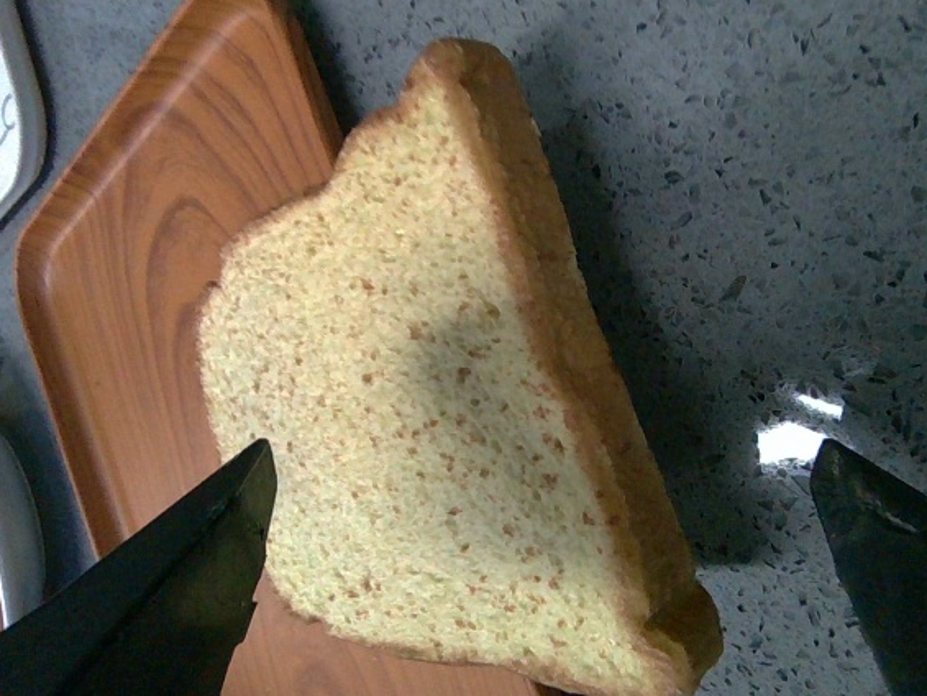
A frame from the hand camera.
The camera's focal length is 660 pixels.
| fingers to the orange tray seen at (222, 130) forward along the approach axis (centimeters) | 12.9 |
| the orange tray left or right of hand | left |
